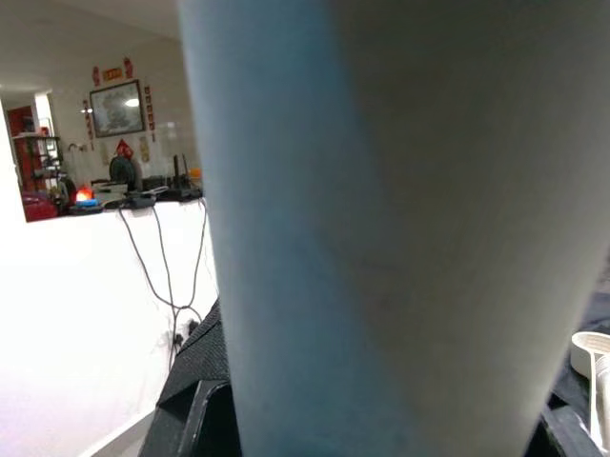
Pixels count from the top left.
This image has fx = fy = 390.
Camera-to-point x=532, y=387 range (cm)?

6.0

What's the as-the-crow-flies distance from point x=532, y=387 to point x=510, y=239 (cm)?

2.6

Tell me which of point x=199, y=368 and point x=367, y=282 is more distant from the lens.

point x=199, y=368

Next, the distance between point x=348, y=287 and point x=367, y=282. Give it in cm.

0.3

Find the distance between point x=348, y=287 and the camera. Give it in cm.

5.2

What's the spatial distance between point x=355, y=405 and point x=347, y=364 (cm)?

0.7

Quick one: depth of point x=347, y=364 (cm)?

5.5

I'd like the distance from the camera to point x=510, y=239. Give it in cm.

5.1

